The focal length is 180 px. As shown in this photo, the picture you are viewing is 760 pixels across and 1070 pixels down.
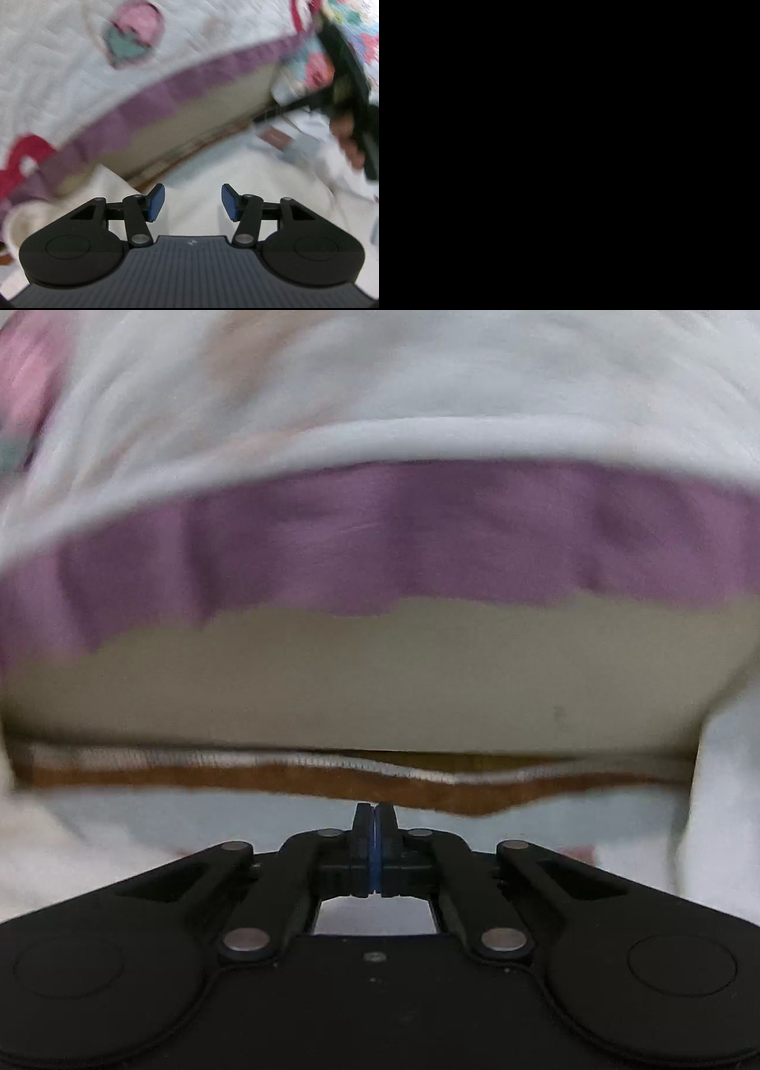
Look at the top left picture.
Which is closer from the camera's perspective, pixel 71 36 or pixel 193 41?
pixel 71 36

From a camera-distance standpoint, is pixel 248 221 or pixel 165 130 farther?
pixel 165 130

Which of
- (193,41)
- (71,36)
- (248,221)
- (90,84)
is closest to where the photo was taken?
(248,221)

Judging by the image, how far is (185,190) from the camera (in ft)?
0.712

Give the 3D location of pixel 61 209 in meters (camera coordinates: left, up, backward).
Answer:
(0.159, -0.074, -0.163)

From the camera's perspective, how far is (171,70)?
19.2 cm

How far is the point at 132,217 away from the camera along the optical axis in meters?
0.077

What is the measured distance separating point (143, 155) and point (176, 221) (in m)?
0.114

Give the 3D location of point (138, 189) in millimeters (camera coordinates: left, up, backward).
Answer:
(74, -57, -238)

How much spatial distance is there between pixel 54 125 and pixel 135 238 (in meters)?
0.153

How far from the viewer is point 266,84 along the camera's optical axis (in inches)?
15.90

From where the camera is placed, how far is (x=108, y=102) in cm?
16.7

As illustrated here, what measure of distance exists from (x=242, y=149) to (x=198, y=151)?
0.083 meters

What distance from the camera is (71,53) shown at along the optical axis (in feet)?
0.389

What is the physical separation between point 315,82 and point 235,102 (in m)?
0.330

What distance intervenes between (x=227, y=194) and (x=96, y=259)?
3.82 inches

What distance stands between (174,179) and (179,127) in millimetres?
80

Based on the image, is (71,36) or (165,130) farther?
(165,130)

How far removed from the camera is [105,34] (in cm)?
13.0

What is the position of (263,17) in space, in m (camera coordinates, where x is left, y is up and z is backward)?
(-0.129, 0.236, -0.228)

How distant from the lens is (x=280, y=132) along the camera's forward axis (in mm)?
364

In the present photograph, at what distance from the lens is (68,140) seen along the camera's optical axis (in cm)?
15.5

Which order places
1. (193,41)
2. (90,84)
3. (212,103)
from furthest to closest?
(212,103) > (193,41) > (90,84)
